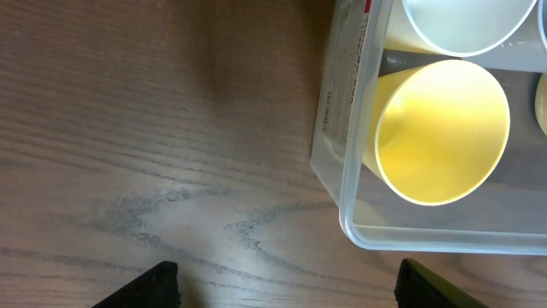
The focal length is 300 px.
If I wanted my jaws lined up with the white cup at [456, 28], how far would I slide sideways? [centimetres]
Probably 8.7 centimetres to the right.
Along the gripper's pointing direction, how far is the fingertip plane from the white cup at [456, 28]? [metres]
0.092 metres more.
